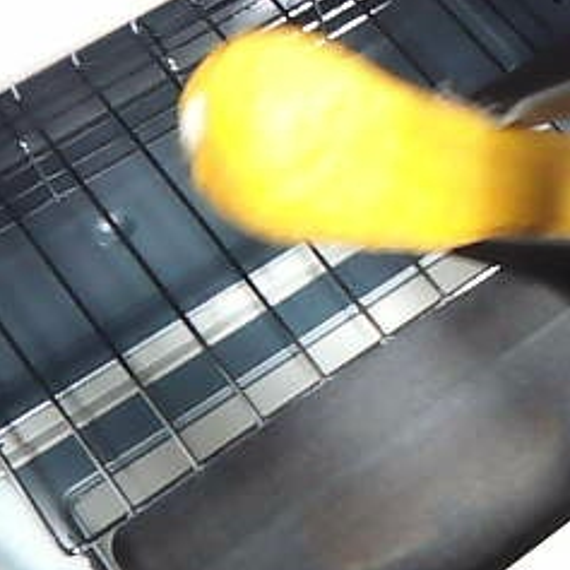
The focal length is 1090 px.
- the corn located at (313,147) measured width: 3.0cm
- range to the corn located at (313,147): 18.6cm
